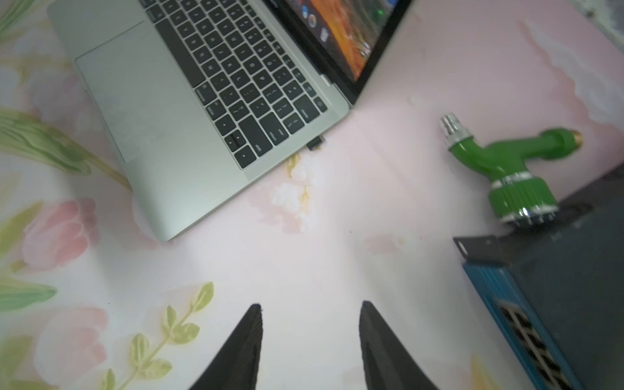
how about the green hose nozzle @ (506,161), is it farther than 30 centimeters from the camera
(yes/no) no
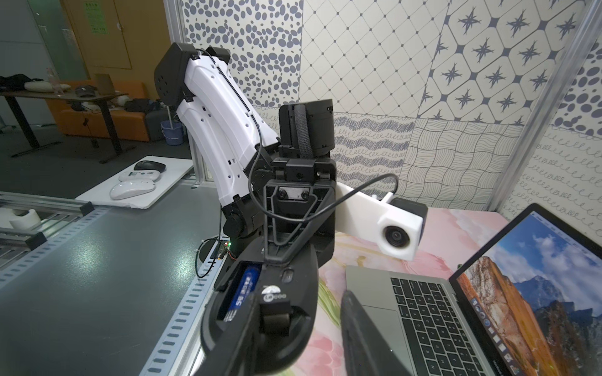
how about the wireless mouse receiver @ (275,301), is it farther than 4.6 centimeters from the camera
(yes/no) yes
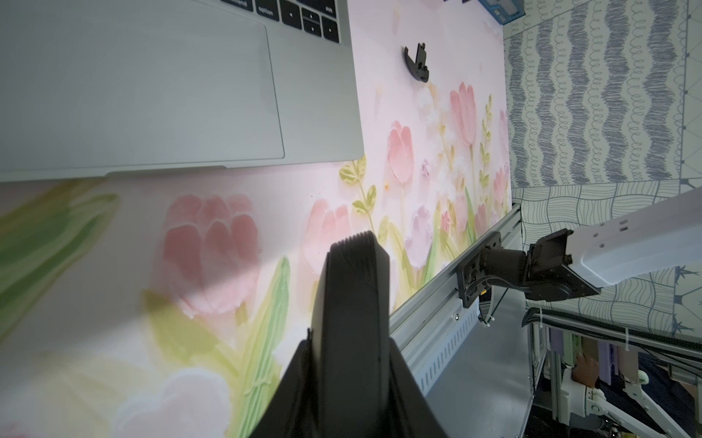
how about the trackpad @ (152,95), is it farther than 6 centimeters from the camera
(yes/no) yes
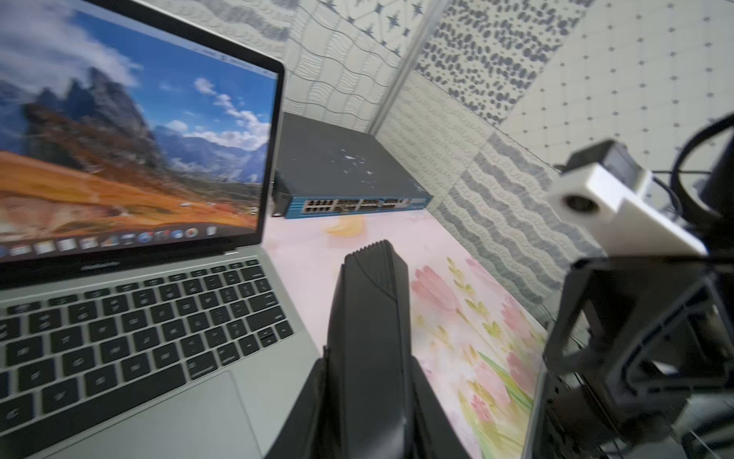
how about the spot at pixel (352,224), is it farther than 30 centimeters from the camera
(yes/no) yes
